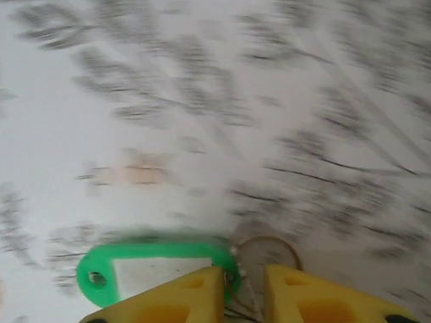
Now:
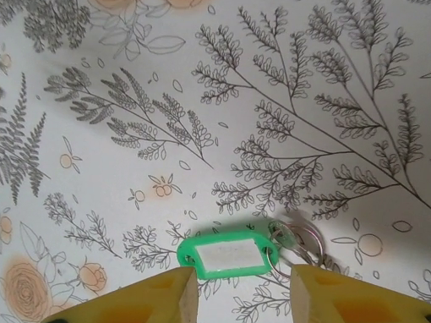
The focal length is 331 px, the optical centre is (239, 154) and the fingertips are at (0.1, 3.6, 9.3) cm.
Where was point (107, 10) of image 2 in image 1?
out of view
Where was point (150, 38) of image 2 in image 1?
out of view
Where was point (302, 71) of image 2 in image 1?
[399, 59]
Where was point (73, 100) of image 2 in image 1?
[27, 3]
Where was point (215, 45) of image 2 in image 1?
out of view
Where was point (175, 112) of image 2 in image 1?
[197, 66]
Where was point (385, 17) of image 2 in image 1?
out of view
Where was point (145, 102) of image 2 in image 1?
[152, 39]
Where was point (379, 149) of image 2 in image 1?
out of view
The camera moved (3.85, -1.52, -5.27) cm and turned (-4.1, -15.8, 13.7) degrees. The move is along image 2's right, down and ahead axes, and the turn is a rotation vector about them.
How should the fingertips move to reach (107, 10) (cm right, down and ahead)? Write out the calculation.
Same point in image 1: out of view, so can't triangulate
Depth ≈ 16.6 cm
Right of the camera = (x - centre x) · depth / focal length = (107 - 239) · 16.6 / 331 = -6.6 cm
Down from the camera = (y - centre y) · depth / focal length = (10 - 154) · 16.6 / 331 = -7.2 cm
From the fingertips = (right, down, depth) - fingertips = (-6.6, -7.2, 16.6) - (0.1, 3.6, 9.3) = (-6.7, -10.8, 7.3) cm
Would closing now pinch that exact spot? no
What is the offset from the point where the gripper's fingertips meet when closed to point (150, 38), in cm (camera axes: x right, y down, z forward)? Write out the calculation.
Same point in image 1: out of view, so can't triangulate
Depth ≈ 15.7 cm
Right of the camera = (x - centre x) · depth / focal length = (150 - 239) · 15.7 / 331 = -4.2 cm
Down from the camera = (y - centre y) · depth / focal length = (38 - 154) · 15.7 / 331 = -5.5 cm
From the fingertips = (right, down, depth) - fingertips = (-4.2, -5.5, 15.7) - (0.1, 3.6, 9.3) = (-4.3, -9.1, 6.4) cm
Would closing now pinch that exact spot? no
